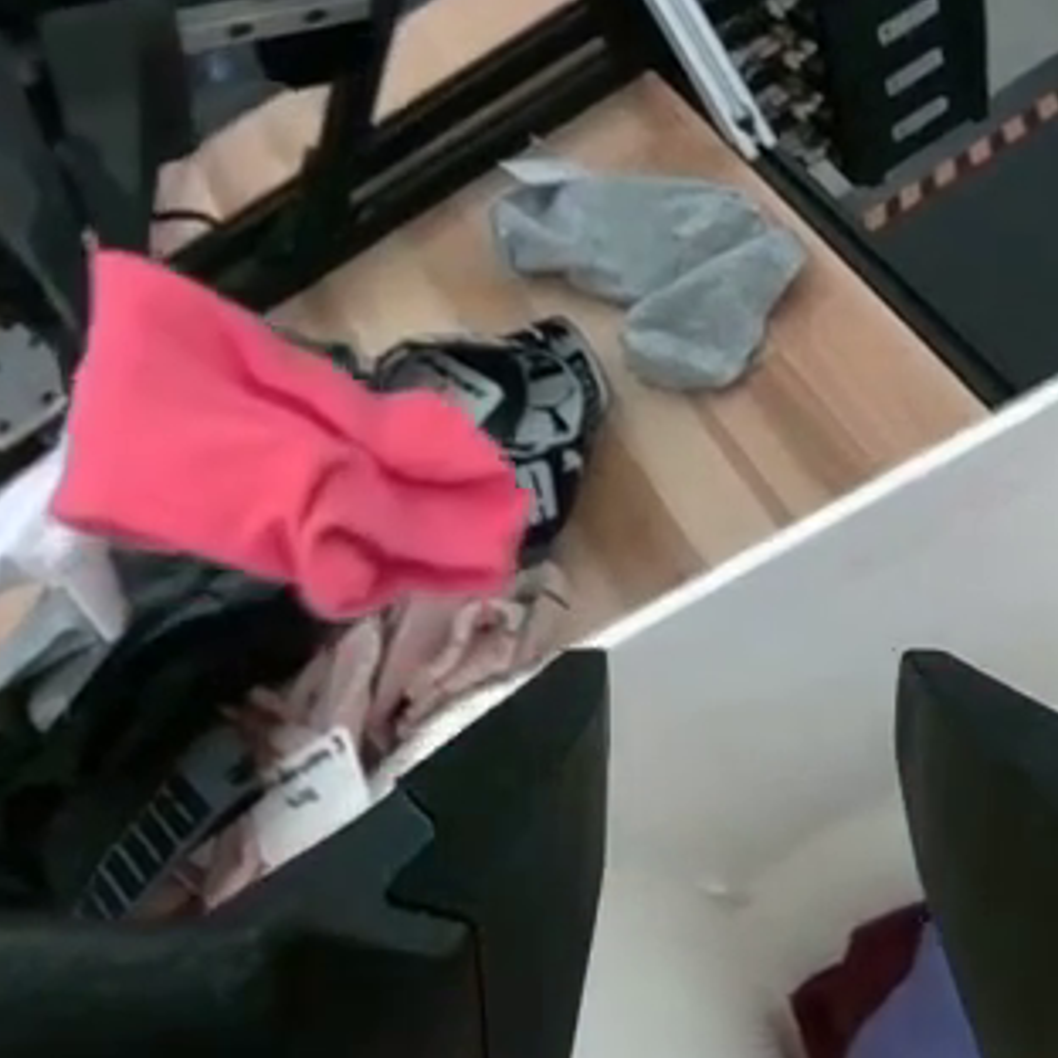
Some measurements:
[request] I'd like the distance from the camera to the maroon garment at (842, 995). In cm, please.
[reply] Roughly 32.9cm.
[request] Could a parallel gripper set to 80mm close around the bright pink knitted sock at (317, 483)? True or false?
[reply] True
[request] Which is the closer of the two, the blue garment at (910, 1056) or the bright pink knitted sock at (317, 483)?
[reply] Going with the bright pink knitted sock.
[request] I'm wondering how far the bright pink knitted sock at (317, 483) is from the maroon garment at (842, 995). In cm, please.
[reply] Looks like 22.0cm.
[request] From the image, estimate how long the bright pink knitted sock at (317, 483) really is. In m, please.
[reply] 0.099m end to end.
